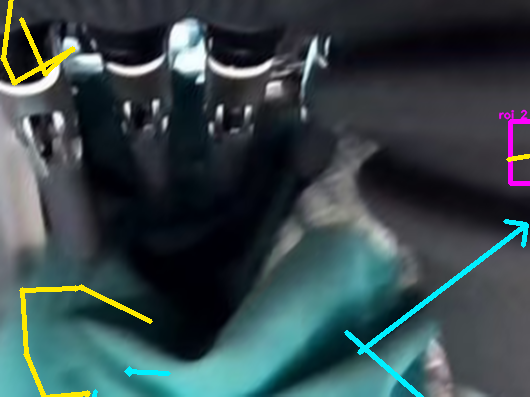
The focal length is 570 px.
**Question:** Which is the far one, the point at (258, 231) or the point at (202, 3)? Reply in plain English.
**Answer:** Of the point at (258, 231) and the point at (202, 3), the one with the larger depth is the point at (258, 231).

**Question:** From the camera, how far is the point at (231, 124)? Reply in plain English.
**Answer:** The point at (231, 124) sits 5.2 inches from the camera.

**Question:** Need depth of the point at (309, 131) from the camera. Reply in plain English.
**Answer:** From the viewpoint of this photo, the point at (309, 131) is 4.5 inches away.

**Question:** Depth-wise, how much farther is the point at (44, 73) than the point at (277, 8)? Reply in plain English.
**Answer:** The extra depth of the point at (44, 73) over the point at (277, 8) is 1.6 inches.

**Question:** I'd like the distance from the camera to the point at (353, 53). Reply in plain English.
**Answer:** The distance between the camera and the point at (353, 53) comes out to 2.7 inches.

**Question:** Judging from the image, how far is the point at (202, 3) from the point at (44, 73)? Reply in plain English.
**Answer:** The point at (202, 3) and the point at (44, 73) are 2.0 inches apart.

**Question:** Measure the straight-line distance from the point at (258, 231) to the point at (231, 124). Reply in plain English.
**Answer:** The point at (258, 231) and the point at (231, 124) are 1.0 inches apart.

